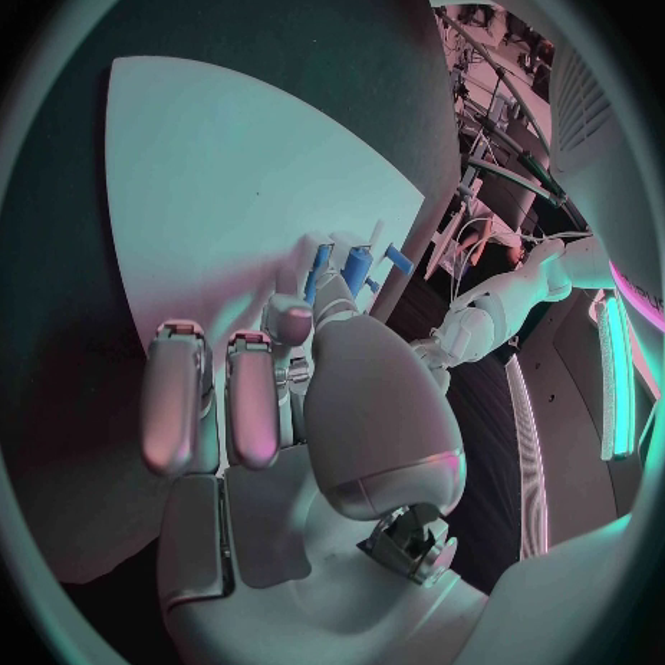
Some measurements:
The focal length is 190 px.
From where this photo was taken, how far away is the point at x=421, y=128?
16.0cm

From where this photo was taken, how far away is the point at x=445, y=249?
147.6cm

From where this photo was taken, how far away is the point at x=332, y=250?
14.2cm

